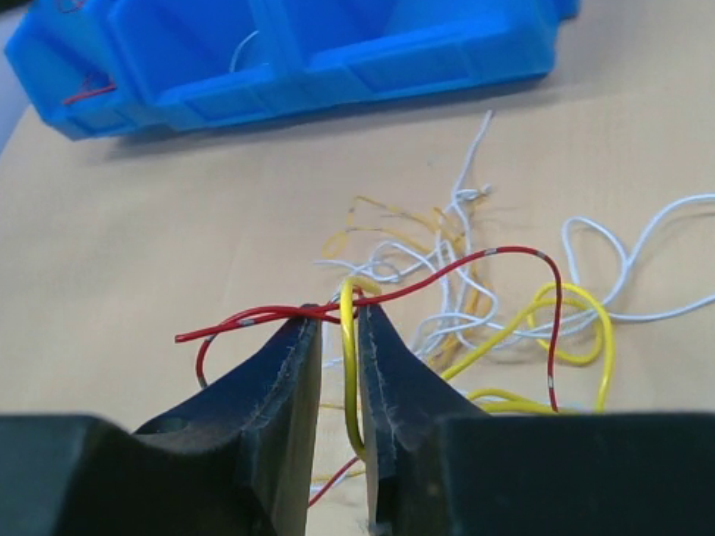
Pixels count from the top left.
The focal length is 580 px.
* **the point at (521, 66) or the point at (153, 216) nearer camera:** the point at (521, 66)
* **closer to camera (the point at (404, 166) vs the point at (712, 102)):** the point at (712, 102)
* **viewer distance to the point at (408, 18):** 397 mm
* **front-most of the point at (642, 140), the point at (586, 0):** the point at (642, 140)
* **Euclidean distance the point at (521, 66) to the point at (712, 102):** 87 mm
